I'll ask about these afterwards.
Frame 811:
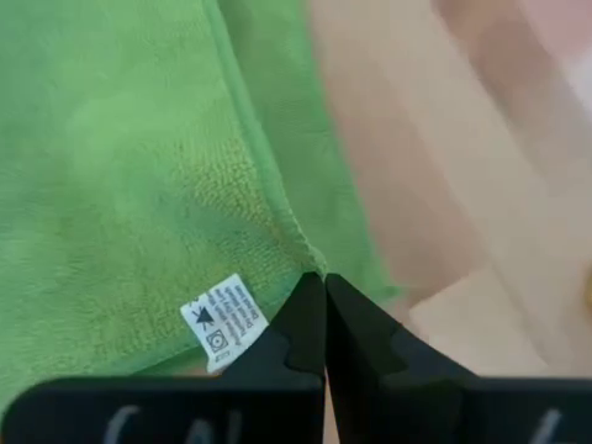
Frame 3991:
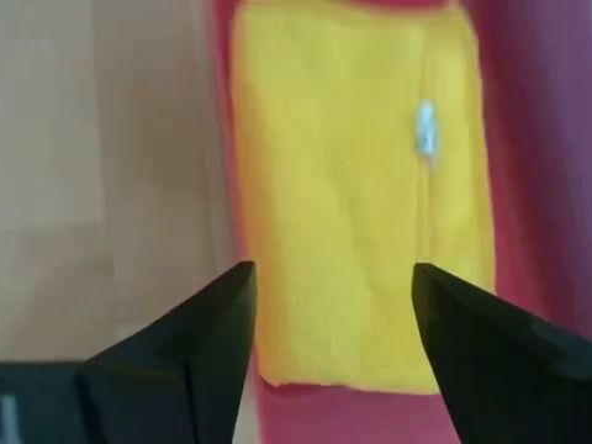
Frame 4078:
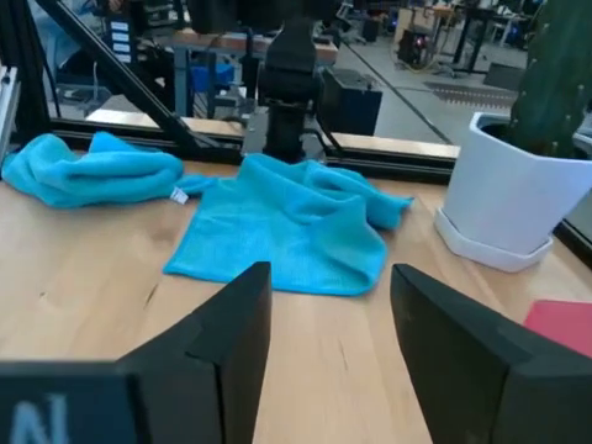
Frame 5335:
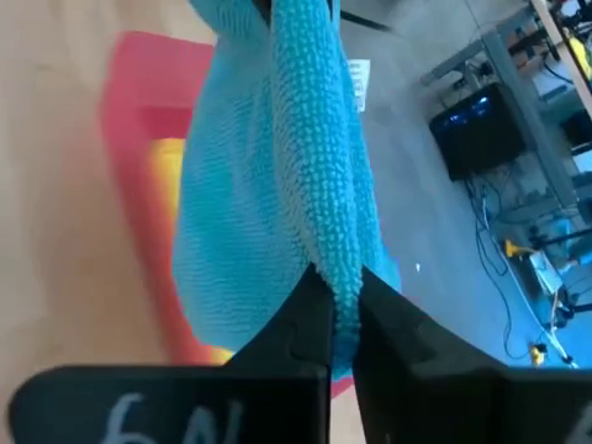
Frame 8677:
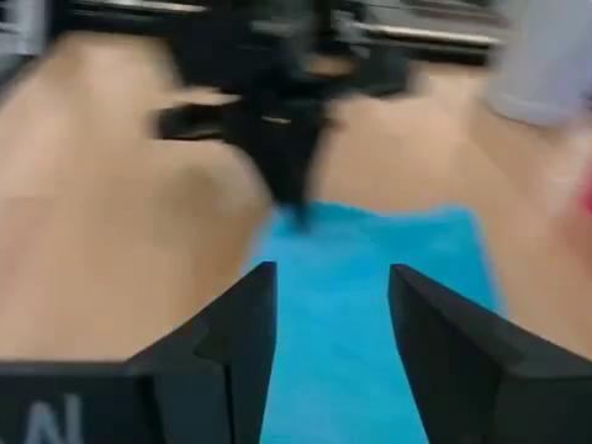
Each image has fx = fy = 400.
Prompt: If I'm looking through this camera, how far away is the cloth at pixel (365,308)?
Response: Roughly 23.8cm.

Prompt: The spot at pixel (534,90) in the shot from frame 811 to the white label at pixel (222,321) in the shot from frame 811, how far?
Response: Roughly 19.2cm.

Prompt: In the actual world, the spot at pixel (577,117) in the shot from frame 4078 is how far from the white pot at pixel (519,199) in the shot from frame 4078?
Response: Roughly 9.2cm.

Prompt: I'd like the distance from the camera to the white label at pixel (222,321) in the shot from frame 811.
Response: Roughly 15.0cm.

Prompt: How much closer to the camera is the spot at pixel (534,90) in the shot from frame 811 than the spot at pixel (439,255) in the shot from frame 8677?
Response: 7.5cm.

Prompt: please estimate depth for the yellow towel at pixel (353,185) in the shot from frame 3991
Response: Roughly 16.0cm.

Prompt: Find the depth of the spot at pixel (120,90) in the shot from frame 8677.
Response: Roughly 43.2cm.

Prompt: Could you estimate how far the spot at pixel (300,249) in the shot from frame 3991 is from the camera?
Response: Roughly 15.1cm.

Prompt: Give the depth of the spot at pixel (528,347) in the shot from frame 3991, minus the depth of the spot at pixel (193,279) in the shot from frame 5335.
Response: -9.2cm.

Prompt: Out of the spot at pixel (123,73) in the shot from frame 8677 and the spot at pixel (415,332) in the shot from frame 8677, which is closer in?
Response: The spot at pixel (415,332) in the shot from frame 8677.

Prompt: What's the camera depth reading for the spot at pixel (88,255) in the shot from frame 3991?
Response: Roughly 18.0cm.

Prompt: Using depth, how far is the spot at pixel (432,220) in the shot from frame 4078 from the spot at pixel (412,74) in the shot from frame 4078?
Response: Roughly 440.8cm.

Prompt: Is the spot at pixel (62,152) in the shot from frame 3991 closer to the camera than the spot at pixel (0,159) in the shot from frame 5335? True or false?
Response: True.

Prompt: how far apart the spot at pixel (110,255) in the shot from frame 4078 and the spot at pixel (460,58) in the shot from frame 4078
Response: Roughly 522.1cm.

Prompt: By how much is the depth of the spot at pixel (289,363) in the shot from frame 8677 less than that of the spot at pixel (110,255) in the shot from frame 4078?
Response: 18.3cm.

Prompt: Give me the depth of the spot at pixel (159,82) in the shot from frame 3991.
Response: Roughly 20.3cm.

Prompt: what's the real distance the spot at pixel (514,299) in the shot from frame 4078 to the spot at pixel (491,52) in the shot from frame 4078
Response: Roughly 532.1cm.

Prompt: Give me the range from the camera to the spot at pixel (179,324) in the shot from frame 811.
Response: Roughly 14.9cm.

